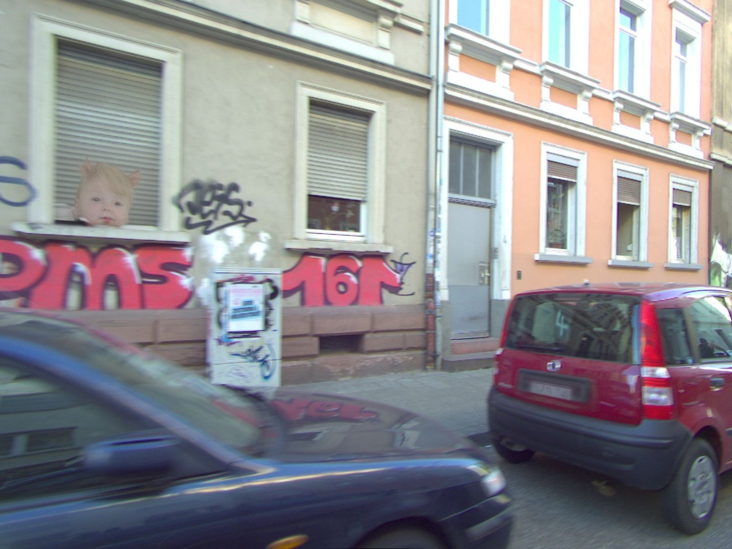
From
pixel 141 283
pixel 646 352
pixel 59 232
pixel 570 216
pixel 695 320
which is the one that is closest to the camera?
pixel 646 352

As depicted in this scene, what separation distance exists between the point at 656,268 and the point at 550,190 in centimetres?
367

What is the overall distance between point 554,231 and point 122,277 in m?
7.70

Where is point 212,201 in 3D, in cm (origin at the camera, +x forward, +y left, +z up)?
(533, 180, 82)

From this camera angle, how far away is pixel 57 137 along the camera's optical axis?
4.76 metres

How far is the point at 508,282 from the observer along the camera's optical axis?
7.81m

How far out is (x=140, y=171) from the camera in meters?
5.60

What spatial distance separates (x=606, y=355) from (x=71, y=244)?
210 inches

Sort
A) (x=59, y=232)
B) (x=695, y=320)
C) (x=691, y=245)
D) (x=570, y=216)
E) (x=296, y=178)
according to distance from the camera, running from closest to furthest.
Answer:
(x=695, y=320)
(x=59, y=232)
(x=296, y=178)
(x=570, y=216)
(x=691, y=245)

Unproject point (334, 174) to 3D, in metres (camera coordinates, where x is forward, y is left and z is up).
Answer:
(6.31, 0.44, 1.33)

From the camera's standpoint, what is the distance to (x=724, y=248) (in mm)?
11849

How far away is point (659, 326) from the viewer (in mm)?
2819

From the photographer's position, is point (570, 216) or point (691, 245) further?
point (691, 245)

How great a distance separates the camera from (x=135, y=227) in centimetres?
488

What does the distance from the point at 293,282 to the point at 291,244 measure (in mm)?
490

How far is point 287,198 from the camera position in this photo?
5816 mm

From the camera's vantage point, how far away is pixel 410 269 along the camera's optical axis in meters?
6.82

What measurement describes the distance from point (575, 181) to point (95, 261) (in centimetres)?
817

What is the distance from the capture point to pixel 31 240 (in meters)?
4.55

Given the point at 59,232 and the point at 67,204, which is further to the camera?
the point at 67,204

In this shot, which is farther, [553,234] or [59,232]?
[553,234]

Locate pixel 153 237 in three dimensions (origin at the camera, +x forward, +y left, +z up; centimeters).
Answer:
(500, 233, 39)

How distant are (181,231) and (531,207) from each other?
19.5ft
